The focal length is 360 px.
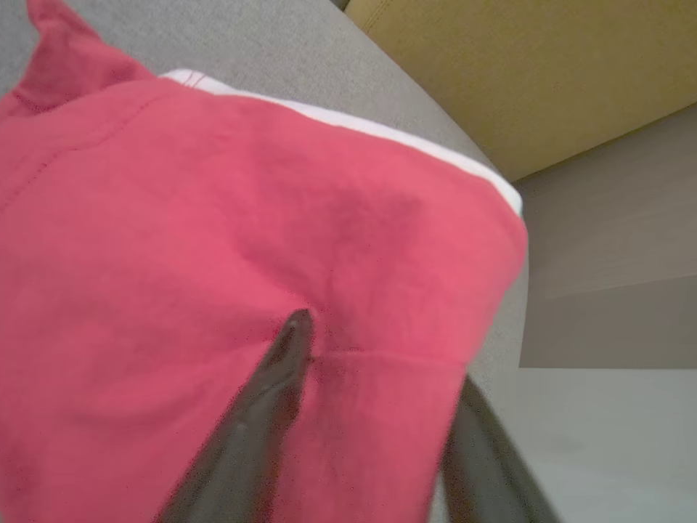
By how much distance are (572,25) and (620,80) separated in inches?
2.85

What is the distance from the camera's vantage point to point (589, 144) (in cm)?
39.5

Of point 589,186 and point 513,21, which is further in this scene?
point 589,186

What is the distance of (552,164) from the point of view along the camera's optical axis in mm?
436

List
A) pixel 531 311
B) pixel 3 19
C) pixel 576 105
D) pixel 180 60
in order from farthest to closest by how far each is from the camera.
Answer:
1. pixel 531 311
2. pixel 576 105
3. pixel 180 60
4. pixel 3 19

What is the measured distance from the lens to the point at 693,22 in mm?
276

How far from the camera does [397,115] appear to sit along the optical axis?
1.077ft

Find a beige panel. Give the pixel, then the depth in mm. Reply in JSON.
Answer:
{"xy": [673, 232], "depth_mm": 323}

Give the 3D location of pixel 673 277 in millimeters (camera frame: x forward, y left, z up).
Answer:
(305, -289, -14)

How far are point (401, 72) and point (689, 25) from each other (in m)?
0.234

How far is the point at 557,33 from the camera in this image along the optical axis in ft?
1.038

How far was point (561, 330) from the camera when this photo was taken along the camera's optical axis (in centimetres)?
40.0

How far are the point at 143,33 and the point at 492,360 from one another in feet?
1.169

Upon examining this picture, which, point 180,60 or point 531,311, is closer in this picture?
point 180,60

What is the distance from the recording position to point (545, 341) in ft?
1.365

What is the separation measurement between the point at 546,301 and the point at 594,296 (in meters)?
0.051

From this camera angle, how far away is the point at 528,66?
1.136ft

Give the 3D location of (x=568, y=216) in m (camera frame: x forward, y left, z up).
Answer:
(0.424, -0.262, 0.054)

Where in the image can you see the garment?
(179, 240)
